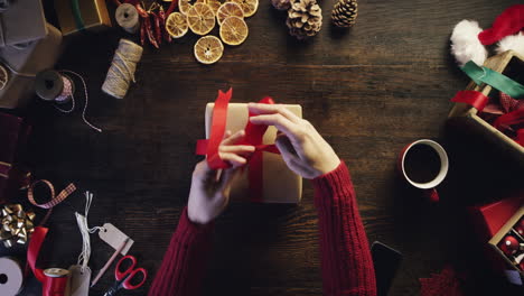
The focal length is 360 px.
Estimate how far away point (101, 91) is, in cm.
75.3
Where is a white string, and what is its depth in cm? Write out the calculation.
Location: (85, 233)
Endpoints: (83, 271), (87, 192)
Apparent size = √((87 - 83)² + (271 - 192)²) = 79 px
True size ≈ 16.0 cm
Distance = focal length · true size / apparent size = 360 · 16.0 / 79 = 72.9 cm
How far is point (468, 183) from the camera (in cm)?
74.7
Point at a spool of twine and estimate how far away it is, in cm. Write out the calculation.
Location: (62, 91)
Endpoints: (38, 73), (101, 130)
Apparent size = √((101 - 38)² + (130 - 73)²) = 85 px
True size ≈ 16.0 cm
Distance = focal length · true size / apparent size = 360 · 16.0 / 85 = 67.8 cm
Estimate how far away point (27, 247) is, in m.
0.730
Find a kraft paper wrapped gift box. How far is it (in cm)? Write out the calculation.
Location: (271, 162)
Endpoints: (228, 104), (287, 202)
Apparent size = √((287 - 228)² + (202 - 104)²) = 114 px
True size ≈ 20.8 cm
Distance = focal length · true size / apparent size = 360 · 20.8 / 114 = 65.7 cm
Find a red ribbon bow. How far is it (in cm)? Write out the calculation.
Location: (249, 139)
Endpoints: (216, 98), (261, 200)
Apparent size = √((261 - 216)² + (200 - 98)²) = 111 px
True size ≈ 17.2 cm
Distance = focal length · true size / apparent size = 360 · 17.2 / 111 = 55.8 cm
